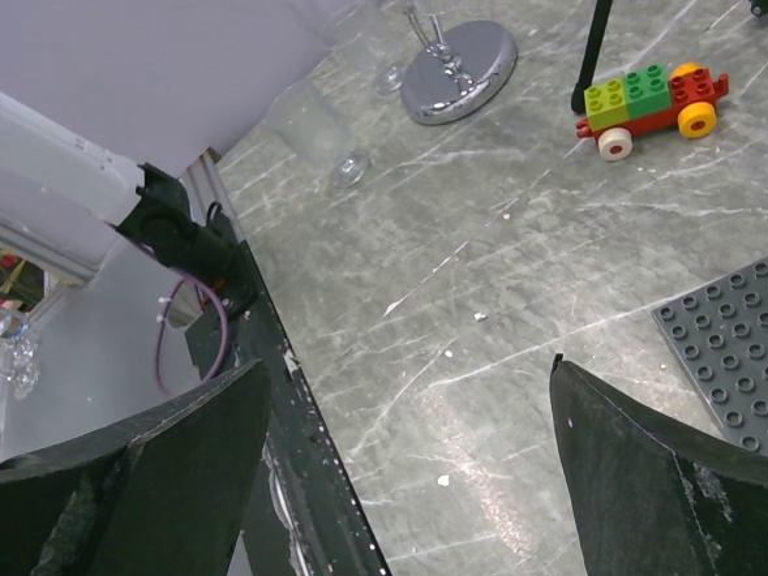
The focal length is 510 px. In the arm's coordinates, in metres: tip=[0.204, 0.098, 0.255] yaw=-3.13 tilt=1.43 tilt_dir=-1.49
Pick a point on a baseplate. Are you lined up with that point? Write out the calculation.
Baseplate: at (737, 331)
Spot straight below the gripper: (598, 509)
Error right in the image: about 0.108 m
Error up in the image: about 0.096 m
Image right, in the arm's axes = (cos(yaw), sin(yaw)) = (cos(-3.13), sin(-3.13)) = (-1.000, -0.012)
Image up, in the arm's axes = (-sin(yaw), cos(yaw)) = (0.012, -1.000)
Move = error right * image right + error up * image up = 0.108 * (-1.000, -0.012) + 0.096 * (0.012, -1.000) = (-0.107, -0.097) m
Target = tip + move = (0.204, 0.098) + (-0.107, -0.097) = (0.097, 0.001) m
Distance to move = sqrt((-0.107)^2 + (-0.097)^2) = 0.144 m
Lined up (within 0.02 m)? 0.144 >= 0.02, so no
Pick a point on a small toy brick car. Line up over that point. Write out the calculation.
Small toy brick car: at (639, 103)
Spot straight below the gripper: (598, 509)
Error right in the image: about 0.093 m
Error up in the image: about 0.296 m
Image right, in the arm's axes = (cos(yaw), sin(yaw)) = (cos(-3.13), sin(-3.13)) = (-1.000, -0.012)
Image up, in the arm's axes = (-sin(yaw), cos(yaw)) = (0.012, -1.000)
Move = error right * image right + error up * image up = 0.093 * (-1.000, -0.012) + 0.296 * (0.012, -1.000) = (-0.089, -0.297) m
Target = tip + move = (0.204, 0.098) + (-0.089, -0.297) = (0.115, -0.199) m
Distance to move = sqrt((-0.089)^2 + (-0.297)^2) = 0.310 m
Already lined up (within 0.02 m)? 0.310 >= 0.02, so no
